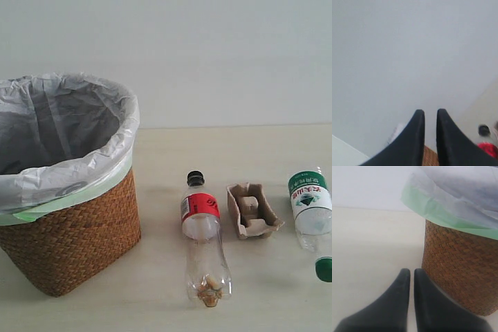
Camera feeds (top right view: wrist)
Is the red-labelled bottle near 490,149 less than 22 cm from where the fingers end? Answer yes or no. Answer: No.
